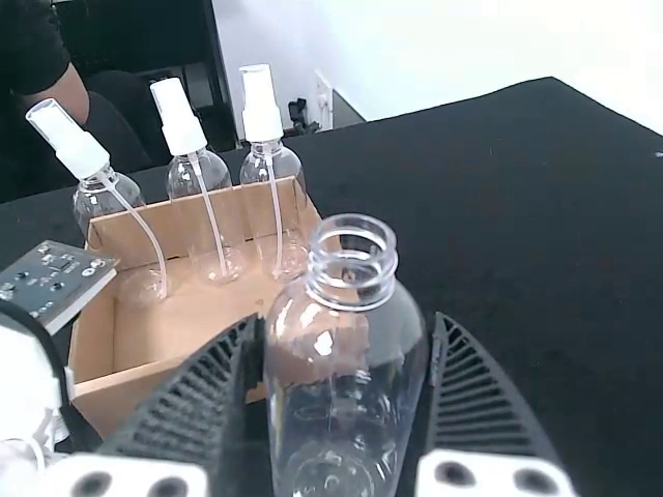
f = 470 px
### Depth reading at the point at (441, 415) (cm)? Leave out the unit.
9.3

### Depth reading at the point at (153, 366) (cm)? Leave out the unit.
23.4

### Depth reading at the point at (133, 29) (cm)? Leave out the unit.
121.3

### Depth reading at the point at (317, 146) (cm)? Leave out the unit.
45.5

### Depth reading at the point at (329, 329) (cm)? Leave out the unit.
11.1

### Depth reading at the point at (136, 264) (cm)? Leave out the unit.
32.6

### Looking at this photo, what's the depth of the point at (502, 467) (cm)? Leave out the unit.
7.6

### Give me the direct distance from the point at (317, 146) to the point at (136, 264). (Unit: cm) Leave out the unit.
20.9

